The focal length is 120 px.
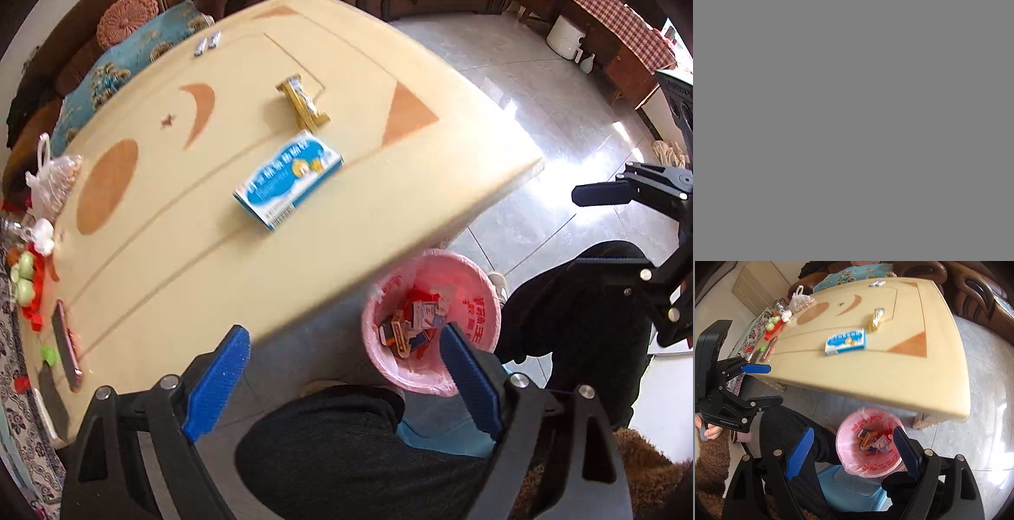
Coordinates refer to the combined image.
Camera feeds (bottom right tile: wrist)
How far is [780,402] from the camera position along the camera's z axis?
6.18 inches

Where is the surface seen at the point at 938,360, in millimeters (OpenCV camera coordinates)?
(200, -82, 225)

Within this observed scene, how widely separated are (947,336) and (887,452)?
54.3 cm

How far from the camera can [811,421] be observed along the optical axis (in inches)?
19.11

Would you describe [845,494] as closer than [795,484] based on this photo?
No

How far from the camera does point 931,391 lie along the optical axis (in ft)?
0.70

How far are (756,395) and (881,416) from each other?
163.1cm

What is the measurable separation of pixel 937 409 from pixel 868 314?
0.36m

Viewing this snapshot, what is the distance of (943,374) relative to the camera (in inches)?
8.34

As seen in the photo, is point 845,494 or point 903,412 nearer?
point 845,494

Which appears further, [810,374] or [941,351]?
[810,374]

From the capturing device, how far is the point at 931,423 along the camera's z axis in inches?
13.90

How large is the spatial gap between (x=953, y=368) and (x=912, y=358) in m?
0.10

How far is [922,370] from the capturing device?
23.3 cm

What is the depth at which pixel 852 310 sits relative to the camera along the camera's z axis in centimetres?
39.9

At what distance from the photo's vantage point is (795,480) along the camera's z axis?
267 mm

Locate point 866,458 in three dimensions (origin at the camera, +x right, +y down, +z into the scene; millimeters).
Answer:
(67, 306, 536)
